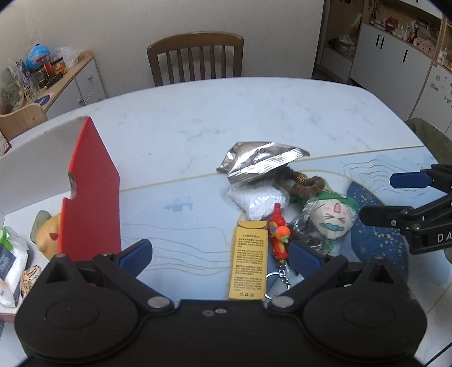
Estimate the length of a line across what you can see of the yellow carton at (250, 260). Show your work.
Physical size ≈ 3.2 cm
Endpoints: (231, 259), (267, 261)
Apparent size = √((267 − 231)² + (261 − 259)²) = 36 px
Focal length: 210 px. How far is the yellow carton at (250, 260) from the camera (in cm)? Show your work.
Depth = focal length × physical size ÷ apparent size = 210 × 3.2 ÷ 36 = 18.7 cm
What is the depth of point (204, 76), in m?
0.96
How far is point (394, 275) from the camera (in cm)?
6.1
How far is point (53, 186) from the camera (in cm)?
24.6
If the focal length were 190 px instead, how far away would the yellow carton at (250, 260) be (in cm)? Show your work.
Depth = focal length × physical size ÷ apparent size = 190 × 3.2 ÷ 36 = 16.9 cm
